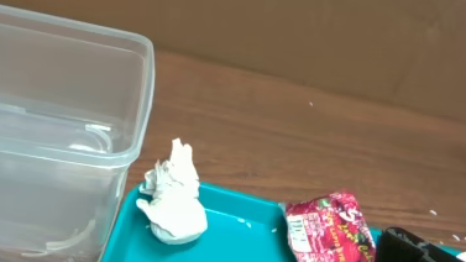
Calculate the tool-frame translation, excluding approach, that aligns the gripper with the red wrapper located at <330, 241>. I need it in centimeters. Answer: It's 11.4 centimeters to the right and 16.4 centimeters down in the gripper's frame.
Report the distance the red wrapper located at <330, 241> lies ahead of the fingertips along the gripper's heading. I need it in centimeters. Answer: 16.2 centimeters along the approach axis.
